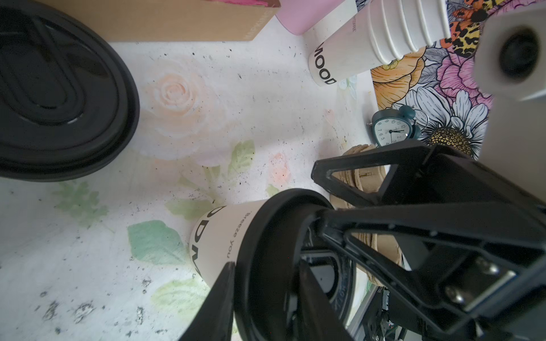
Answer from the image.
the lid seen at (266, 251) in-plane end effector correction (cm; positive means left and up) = 0.1, 0.8
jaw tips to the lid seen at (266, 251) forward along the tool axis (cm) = 0.6
